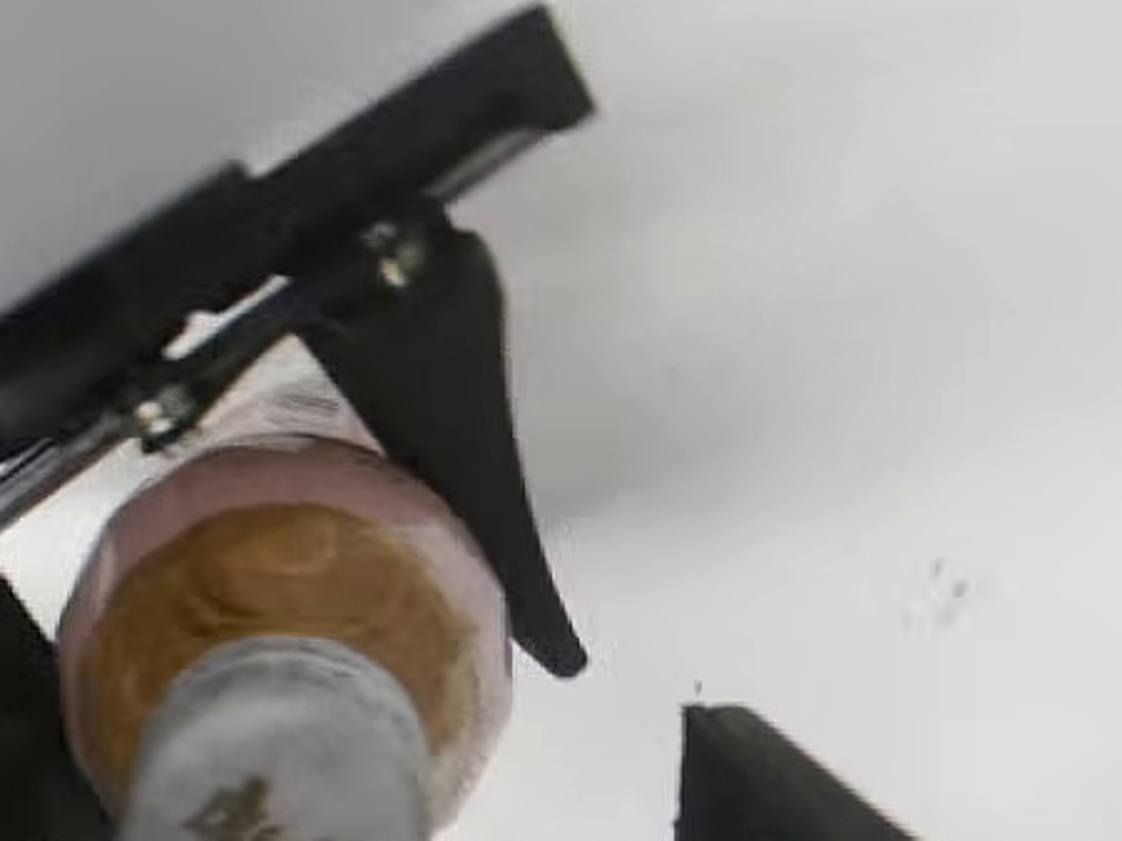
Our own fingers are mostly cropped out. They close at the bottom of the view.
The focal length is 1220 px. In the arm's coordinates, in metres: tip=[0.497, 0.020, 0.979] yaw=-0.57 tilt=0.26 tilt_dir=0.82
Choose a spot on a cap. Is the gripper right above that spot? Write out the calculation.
Cap: at (274, 827)
Where the gripper would land: (372, 807)
Error right in the picture ≈ -0.010 m
Error up in the picture ≈ 0.002 m
Picture right, in the arm's axes = (cos(yaw), sin(yaw)) = (cos(-0.57), sin(-0.57)) = (0.842, -0.540)
Picture up, in the arm's axes = (-sin(yaw), cos(yaw)) = (0.540, 0.842)
Move = error right · picture right + error up · picture up = -0.010 · (0.842, -0.540) + 0.002 · (0.540, 0.842) = (-0.007, 0.007) m
Goal = tip + move = (0.497, 0.020) + (-0.007, 0.007) = (0.490, 0.027) m
Length of the move = √((-0.007)² + 0.007²) = 0.010 m
Lined up (within 0.02 m)? 0.010 < 0.02, so yes
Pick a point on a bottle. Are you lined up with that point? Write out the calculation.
Bottle: at (287, 645)
Where the gripper would land: (372, 807)
Error right in the picture ≈ -0.009 m
Error up in the picture ≈ 0.016 m
Picture right, in the arm's axes = (cos(yaw), sin(yaw)) = (cos(-0.57), sin(-0.57)) = (0.842, -0.540)
Picture up, in the arm's axes = (-sin(yaw), cos(yaw)) = (0.540, 0.842)
Move = error right · picture right + error up · picture up = -0.009 · (0.842, -0.540) + 0.016 · (0.540, 0.842) = (0.001, 0.018) m
Goal = tip + move = (0.497, 0.020) + (0.001, 0.018) = (0.498, 0.038) m
Length of the move = √(0.001² + 0.018²) = 0.018 m
Lined up (within 0.02 m)? 0.018 < 0.02, so yes
